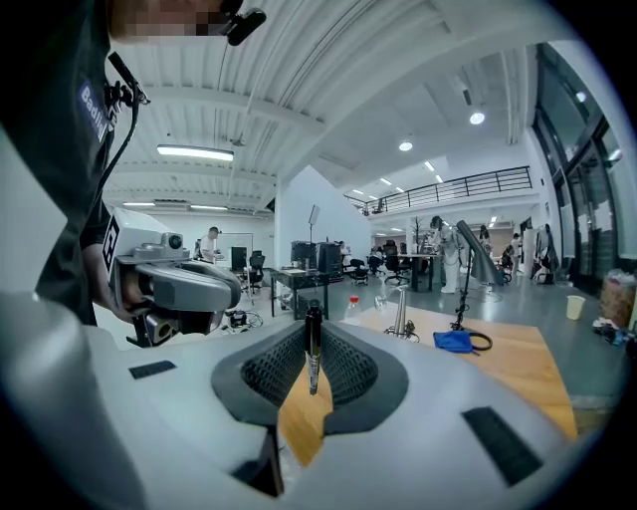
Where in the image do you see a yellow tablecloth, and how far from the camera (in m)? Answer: I can't spot any yellow tablecloth.
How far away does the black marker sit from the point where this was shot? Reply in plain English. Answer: About 0.10 meters from the camera.
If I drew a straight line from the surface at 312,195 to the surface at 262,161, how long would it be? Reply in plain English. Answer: Estimated: 1.40 meters.
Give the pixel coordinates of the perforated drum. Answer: No perforated drum in view, so I can't say.
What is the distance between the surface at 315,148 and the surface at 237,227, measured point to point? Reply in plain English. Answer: They're about 3.87 meters apart.
